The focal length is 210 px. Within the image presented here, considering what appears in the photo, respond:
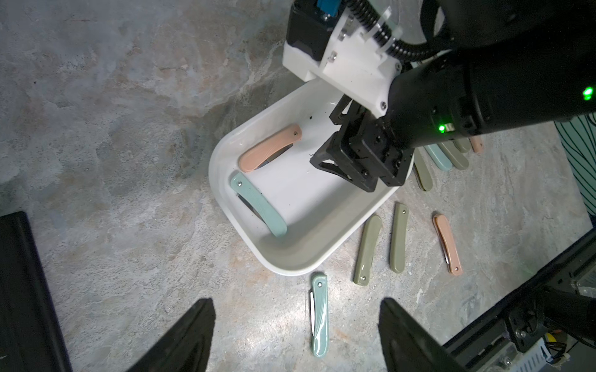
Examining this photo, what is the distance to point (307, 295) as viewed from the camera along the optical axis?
28.4 cm

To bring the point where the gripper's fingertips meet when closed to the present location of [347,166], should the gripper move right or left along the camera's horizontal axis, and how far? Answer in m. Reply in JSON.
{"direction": "right", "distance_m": 0.049}

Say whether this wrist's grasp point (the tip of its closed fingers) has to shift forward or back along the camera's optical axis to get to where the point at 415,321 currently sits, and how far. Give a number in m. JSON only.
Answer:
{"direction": "back", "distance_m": 0.018}

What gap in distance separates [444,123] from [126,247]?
1.070 ft

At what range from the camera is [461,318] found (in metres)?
0.345

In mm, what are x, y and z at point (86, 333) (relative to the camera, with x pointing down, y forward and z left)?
(141, 218, 218)

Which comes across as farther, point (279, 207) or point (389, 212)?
point (389, 212)

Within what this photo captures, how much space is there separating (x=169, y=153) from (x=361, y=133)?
0.228m

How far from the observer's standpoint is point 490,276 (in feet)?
1.221

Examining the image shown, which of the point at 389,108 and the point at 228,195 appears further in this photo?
the point at 228,195

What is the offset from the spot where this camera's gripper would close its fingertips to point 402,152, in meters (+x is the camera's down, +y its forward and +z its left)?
(-0.081, 0.090, -0.096)

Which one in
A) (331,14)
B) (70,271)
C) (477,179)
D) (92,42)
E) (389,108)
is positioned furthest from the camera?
(477,179)

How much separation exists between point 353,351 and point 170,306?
9.69 inches

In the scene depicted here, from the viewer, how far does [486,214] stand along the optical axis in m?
0.386

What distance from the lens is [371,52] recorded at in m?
0.155

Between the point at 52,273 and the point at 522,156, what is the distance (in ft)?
2.522

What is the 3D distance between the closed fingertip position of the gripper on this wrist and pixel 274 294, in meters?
0.195

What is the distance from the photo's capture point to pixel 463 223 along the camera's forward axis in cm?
36.9

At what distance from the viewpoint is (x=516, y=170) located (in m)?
0.421

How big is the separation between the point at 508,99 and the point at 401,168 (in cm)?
7.9

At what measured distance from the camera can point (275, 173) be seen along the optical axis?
0.289m

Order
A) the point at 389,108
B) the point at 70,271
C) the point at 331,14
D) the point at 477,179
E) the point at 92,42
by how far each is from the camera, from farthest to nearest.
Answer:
the point at 477,179, the point at 92,42, the point at 70,271, the point at 389,108, the point at 331,14

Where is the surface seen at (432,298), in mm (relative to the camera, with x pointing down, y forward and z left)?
(164, 334, -222)

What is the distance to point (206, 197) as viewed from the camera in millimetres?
264

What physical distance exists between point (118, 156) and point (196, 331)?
25.1 cm

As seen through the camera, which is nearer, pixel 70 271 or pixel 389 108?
pixel 389 108

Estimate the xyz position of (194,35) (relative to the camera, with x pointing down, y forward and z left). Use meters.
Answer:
(-0.197, 0.284, 0.135)
